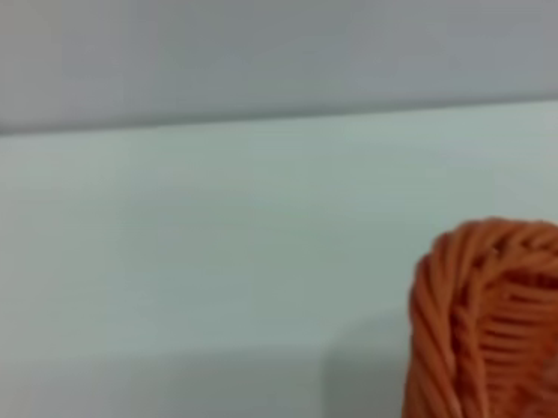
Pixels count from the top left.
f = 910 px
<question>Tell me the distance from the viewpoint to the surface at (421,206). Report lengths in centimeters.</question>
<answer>~41.4 centimeters</answer>
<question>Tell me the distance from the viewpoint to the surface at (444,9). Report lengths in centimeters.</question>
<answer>~40.7 centimeters</answer>
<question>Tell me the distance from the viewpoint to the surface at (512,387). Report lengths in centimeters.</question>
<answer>~30.6 centimeters</answer>
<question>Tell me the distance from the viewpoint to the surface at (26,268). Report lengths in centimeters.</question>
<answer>~38.7 centimeters</answer>
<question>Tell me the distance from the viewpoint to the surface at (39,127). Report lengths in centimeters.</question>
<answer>~43.2 centimeters</answer>
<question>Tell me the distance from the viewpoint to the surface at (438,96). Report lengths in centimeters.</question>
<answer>~45.1 centimeters</answer>
